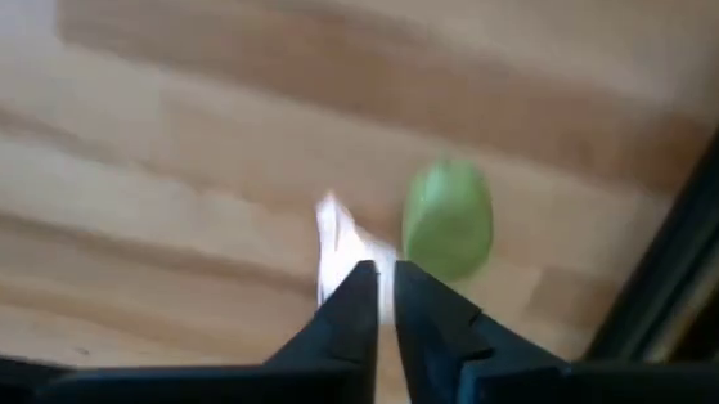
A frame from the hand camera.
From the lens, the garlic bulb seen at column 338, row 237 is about 20.8 centimetres away.
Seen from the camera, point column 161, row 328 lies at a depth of 23.5 centimetres.
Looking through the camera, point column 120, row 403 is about 3.4 centimetres away.
